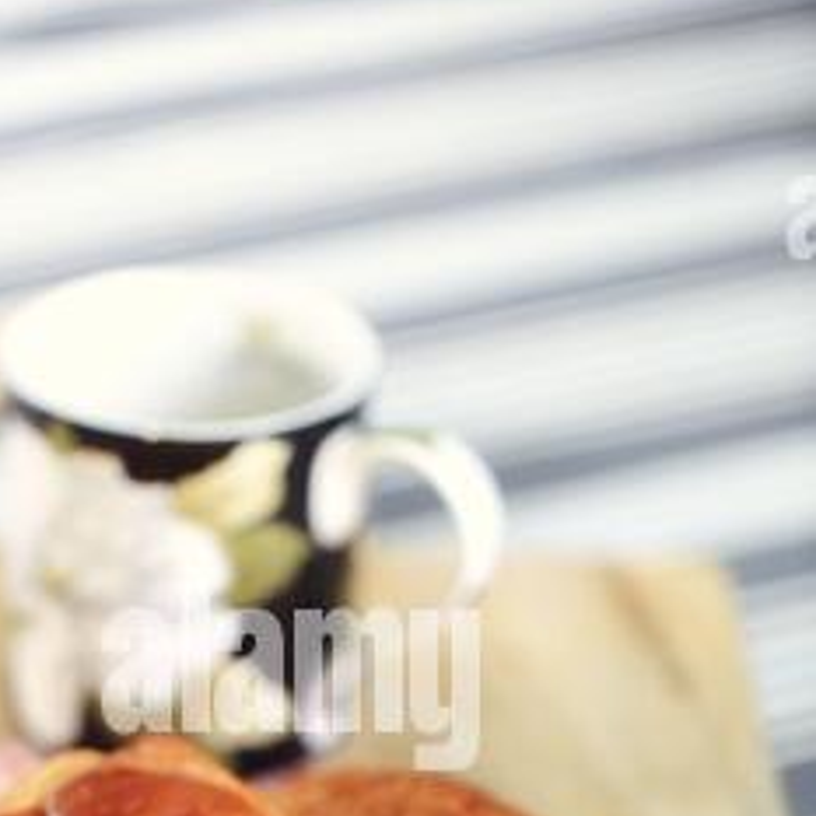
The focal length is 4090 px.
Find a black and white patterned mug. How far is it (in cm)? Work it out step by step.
Position in the image: (194, 502)
Edges: (110, 744), (271, 274)
Apparent span = √((271 - 110)² + (744 - 274)²) = 497 px
Real span ≈ 10.6 cm
Distance = focal length × real span / apparent span = 4090 × 10.6 / 497 = 87.2 cm
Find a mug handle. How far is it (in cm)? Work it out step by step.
Position in the image: (432, 467)
Edges: (316, 457), (502, 530)
Apparent span = √((502 - 316)² + (530 - 457)²) = 200 px
Real span ≈ 4.3 cm
Distance = focal length × real span / apparent span = 4090 × 4.3 / 200 = 87.9 cm
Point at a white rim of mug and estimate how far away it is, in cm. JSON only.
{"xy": [190, 429], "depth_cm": 84.6}
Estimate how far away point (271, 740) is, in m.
0.887
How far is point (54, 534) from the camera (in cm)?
86.5
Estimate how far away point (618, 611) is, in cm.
96.5
